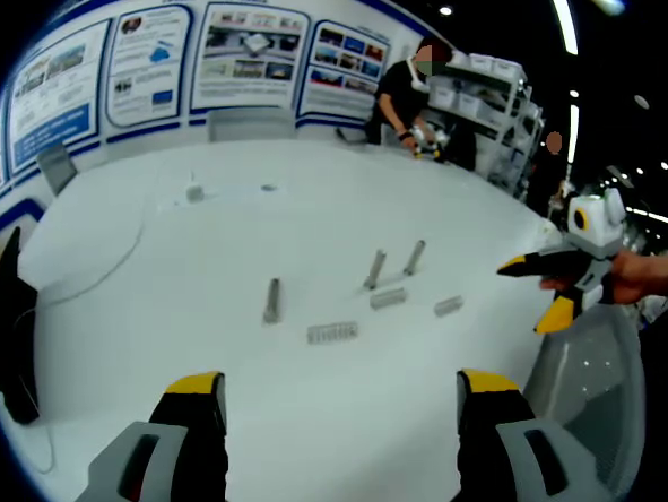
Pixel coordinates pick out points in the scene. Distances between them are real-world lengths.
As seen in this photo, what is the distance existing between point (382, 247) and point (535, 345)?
0.32 m

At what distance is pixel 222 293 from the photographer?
0.848ft

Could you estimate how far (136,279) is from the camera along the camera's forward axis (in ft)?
0.78

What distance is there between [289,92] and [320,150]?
1465 mm

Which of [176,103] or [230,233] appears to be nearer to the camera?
[230,233]

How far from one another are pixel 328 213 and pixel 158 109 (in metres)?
1.94

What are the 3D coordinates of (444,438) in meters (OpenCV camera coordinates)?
(0.105, 0.176, 0.157)

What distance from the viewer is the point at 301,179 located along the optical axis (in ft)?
1.96

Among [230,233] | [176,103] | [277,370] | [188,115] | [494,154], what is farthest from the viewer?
[494,154]

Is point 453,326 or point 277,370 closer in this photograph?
point 277,370

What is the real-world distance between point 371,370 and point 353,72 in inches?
106.01

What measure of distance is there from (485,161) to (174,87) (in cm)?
287.1

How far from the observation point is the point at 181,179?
0.50 metres

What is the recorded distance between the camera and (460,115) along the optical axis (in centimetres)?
180.3

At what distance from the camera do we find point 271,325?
24.0 cm

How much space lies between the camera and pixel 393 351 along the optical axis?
23.9cm

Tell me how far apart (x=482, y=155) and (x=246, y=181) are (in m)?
2.35

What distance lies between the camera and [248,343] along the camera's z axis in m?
0.22

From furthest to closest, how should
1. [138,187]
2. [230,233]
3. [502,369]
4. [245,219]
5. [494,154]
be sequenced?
[494,154] → [138,187] → [245,219] → [230,233] → [502,369]

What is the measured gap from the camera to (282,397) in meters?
0.18

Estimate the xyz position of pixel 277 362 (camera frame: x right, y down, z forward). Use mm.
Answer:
(-54, 105, 206)

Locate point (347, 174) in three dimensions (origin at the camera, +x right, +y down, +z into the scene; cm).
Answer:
(4.0, -23.1, 69.9)

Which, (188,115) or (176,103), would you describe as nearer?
(176,103)
